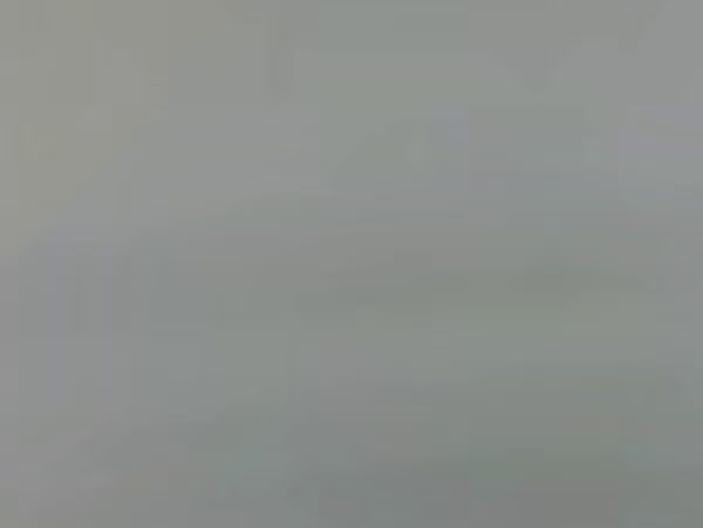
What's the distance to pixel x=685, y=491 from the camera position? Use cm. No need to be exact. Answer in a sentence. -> Pixel x=685, y=491 is at a depth of 41 cm.
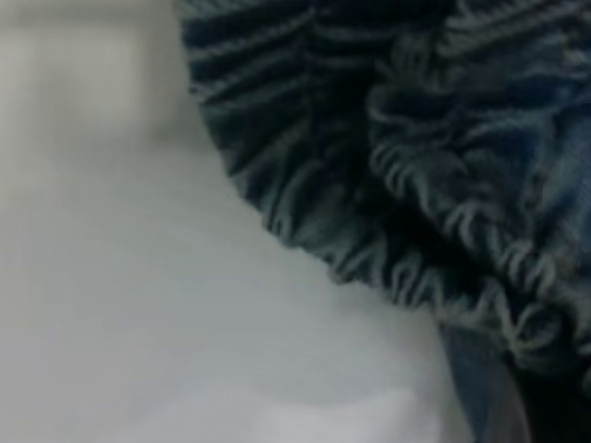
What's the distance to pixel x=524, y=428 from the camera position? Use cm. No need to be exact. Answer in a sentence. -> Pixel x=524, y=428 is at a depth of 10 cm.
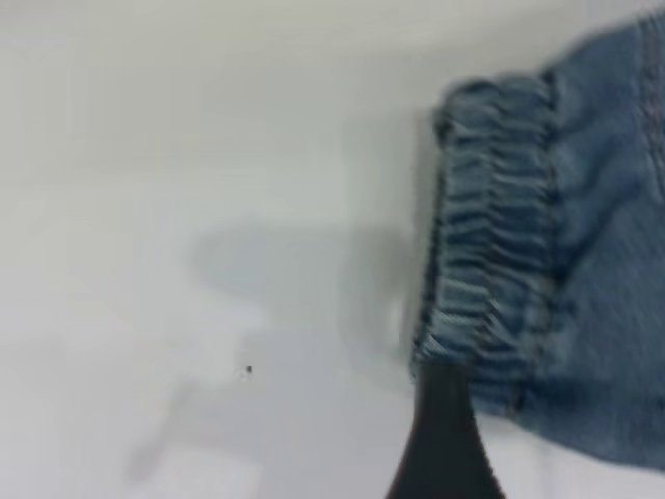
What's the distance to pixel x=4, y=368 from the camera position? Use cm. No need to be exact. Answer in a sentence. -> Pixel x=4, y=368 is at a depth of 29 cm.
